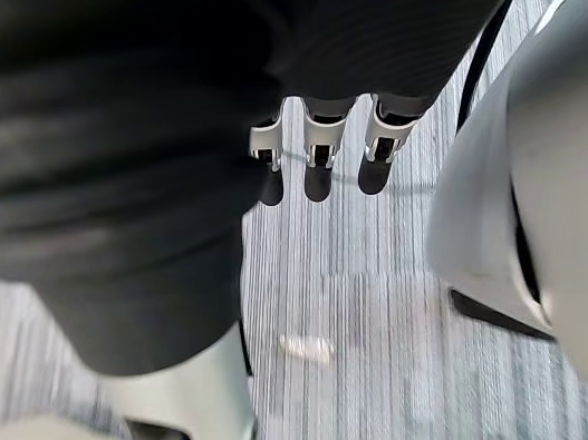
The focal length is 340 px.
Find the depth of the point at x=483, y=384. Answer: approx. 49.4 centimeters
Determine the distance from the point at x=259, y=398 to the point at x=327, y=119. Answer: approx. 67.6 centimeters
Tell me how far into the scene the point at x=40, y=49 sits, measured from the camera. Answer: approx. 3.9 centimeters
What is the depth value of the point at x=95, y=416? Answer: approx. 92.0 centimeters
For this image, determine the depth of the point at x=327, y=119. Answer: approx. 14.4 centimeters
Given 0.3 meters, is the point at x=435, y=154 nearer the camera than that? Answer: no
